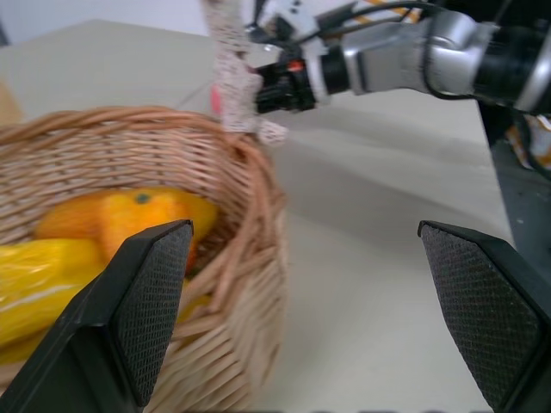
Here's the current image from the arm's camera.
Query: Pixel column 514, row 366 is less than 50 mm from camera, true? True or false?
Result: False.
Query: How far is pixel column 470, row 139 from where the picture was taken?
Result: Approx. 416 mm.
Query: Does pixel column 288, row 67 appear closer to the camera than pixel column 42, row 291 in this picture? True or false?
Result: False.
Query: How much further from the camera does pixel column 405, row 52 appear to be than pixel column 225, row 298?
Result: Approx. 133 mm.
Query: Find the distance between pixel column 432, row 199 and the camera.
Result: Approx. 323 mm.
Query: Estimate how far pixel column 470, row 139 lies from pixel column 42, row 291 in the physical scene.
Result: Approx. 454 mm.
